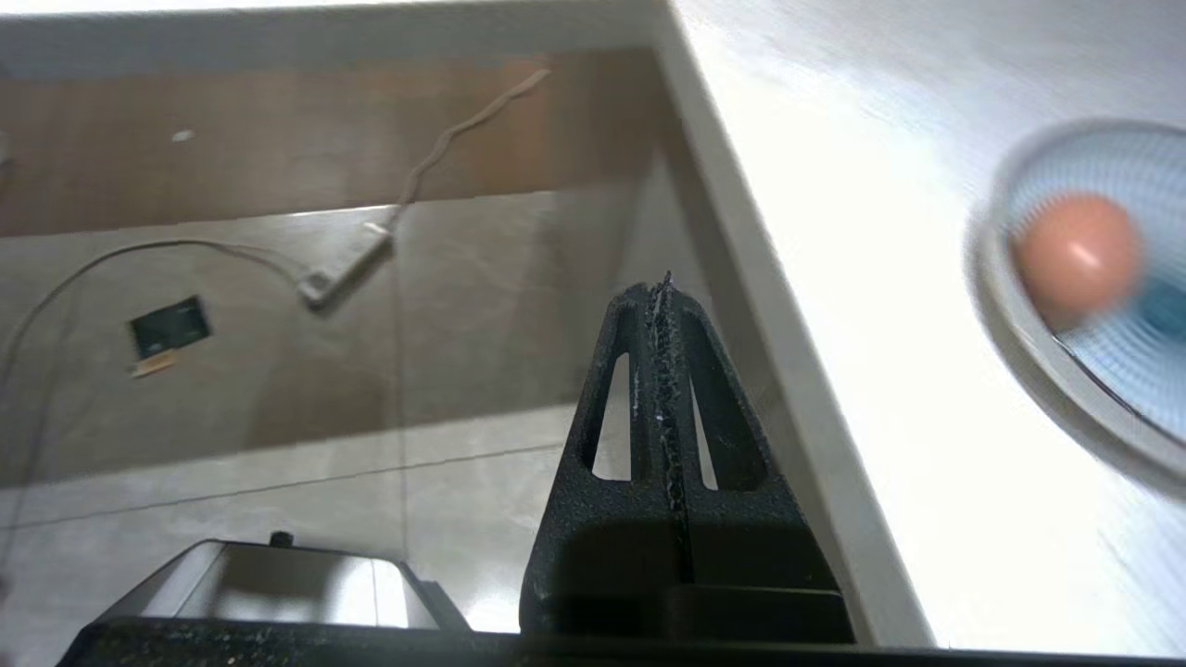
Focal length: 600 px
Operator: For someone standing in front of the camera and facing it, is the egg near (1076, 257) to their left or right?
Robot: left
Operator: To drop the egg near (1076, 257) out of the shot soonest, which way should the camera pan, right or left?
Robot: left
